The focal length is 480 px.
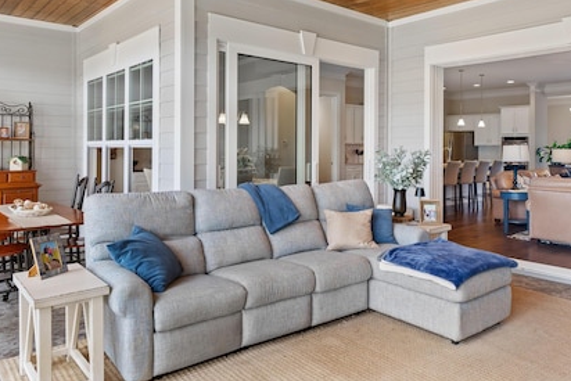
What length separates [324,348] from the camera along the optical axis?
317cm

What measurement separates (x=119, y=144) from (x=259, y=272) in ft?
10.3

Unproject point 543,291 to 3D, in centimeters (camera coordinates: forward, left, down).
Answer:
(425, -238, 93)

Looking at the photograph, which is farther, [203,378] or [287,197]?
[287,197]

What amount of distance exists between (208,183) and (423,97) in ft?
9.29

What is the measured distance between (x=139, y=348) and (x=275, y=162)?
9.06 ft

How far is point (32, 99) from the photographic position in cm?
668

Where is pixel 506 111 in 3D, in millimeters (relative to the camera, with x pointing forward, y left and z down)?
(10971, -5386, -1915)

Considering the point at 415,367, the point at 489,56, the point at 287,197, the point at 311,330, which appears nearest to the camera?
the point at 415,367

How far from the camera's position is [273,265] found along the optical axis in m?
3.44

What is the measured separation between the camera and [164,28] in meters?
4.55

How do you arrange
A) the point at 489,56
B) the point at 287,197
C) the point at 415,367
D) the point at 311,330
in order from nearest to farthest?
the point at 415,367, the point at 311,330, the point at 287,197, the point at 489,56

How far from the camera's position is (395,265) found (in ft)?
11.3

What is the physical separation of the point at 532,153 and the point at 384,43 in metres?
6.08

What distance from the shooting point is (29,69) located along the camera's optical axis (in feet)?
21.7

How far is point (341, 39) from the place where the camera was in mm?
5536

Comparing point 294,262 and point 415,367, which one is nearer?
point 415,367

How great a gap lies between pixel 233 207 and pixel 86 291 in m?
1.35

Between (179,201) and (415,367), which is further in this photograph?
(179,201)

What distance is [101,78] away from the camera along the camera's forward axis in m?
6.10

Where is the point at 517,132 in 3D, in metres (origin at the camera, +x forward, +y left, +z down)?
(10.73, -5.52, -1.37)

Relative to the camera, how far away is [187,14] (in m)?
4.30

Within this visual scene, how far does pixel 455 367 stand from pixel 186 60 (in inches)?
129
